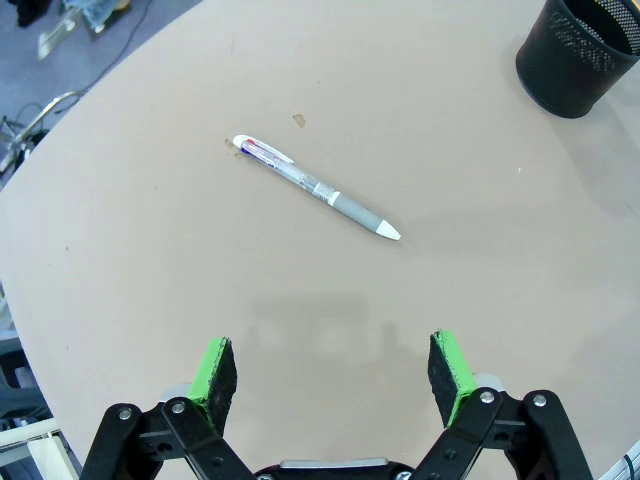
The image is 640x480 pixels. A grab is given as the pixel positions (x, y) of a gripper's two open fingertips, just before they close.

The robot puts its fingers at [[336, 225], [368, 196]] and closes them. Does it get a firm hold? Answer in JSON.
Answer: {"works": true}

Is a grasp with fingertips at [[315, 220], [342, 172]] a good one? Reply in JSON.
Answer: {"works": true}

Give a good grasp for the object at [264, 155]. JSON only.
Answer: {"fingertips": [[298, 213], [345, 171]]}

